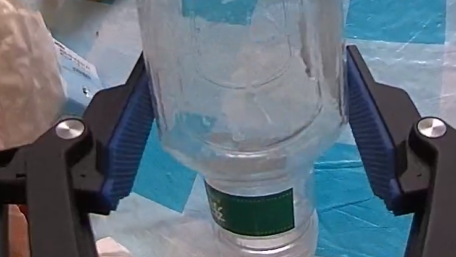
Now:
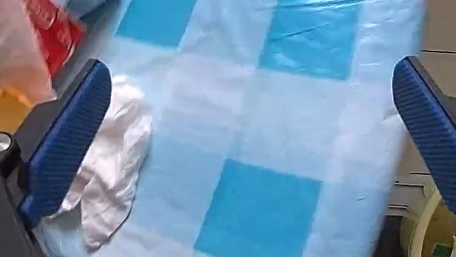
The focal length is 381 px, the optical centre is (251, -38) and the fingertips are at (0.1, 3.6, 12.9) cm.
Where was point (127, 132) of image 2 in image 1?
out of view
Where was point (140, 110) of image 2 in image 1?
out of view
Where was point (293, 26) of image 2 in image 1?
[337, 195]
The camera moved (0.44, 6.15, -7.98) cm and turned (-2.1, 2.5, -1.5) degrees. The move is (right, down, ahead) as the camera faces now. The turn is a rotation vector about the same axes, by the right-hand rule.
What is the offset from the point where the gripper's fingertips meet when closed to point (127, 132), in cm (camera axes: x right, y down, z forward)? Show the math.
Match in image 1: out of view, so can't triangulate
Depth by eye ≈ 19.9 cm
Right of the camera ≈ -7.3 cm
Down from the camera ≈ 9.9 cm
Offset = (right, down, depth) - fingertips = (-7.3, 9.9, 19.9) - (0.1, 3.6, 12.9) = (-7.4, 6.3, 7.0) cm
Is that point where the fingertips would close? no
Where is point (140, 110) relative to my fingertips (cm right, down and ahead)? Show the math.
Match in image 1: out of view, so can't triangulate
Depth by eye ≈ 20.8 cm
Right of the camera ≈ -6.6 cm
Down from the camera ≈ 8.8 cm
Offset = (right, down, depth) - fingertips = (-6.6, 8.8, 20.8) - (0.1, 3.6, 12.9) = (-6.7, 5.2, 7.9) cm
Is that point where the fingertips would close? no
